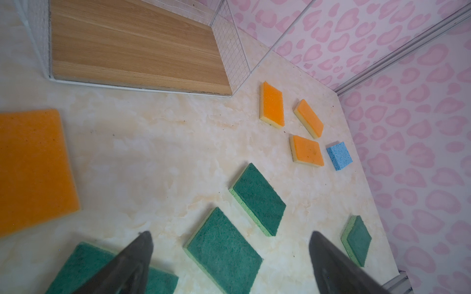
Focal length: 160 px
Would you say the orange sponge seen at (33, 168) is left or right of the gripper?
left

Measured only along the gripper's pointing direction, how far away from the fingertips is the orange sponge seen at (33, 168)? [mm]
83 mm

